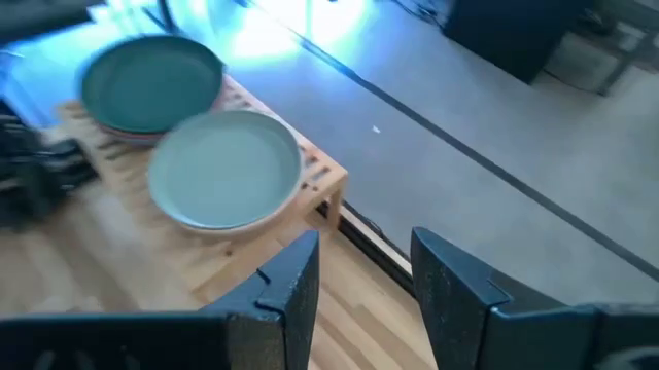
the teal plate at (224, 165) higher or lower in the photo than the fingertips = higher
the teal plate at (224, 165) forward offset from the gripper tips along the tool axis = 328 mm
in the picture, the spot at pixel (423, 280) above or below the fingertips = below
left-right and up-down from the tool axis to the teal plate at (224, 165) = left by 159 mm and down by 76 mm
